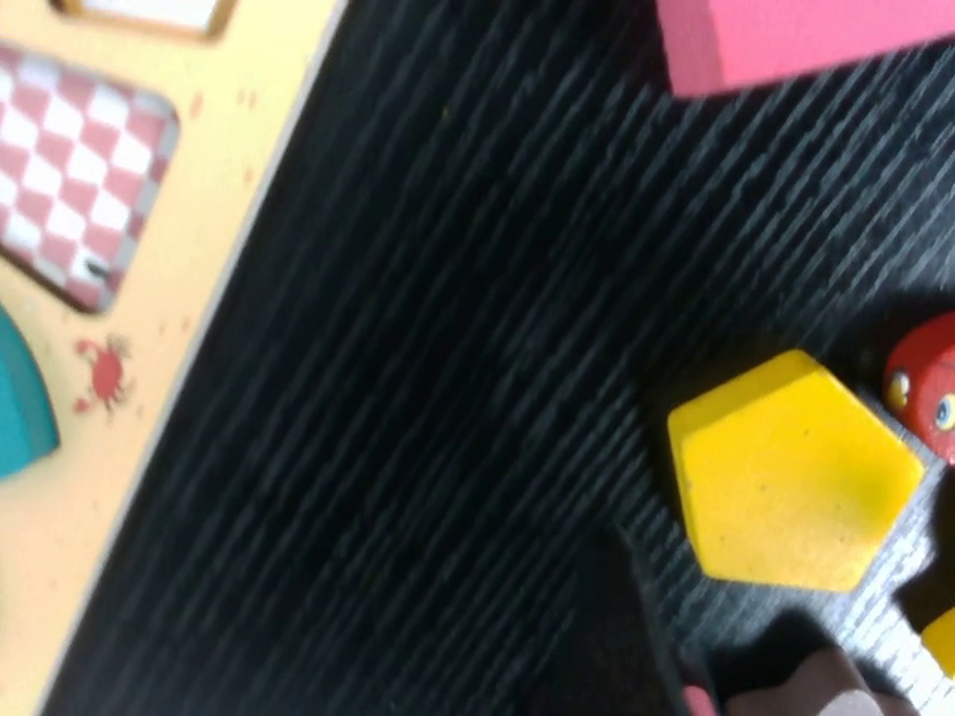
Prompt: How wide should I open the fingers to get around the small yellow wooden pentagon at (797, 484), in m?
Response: 0.036 m.

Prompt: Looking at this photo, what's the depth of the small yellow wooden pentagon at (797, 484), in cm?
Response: 13.3 cm.

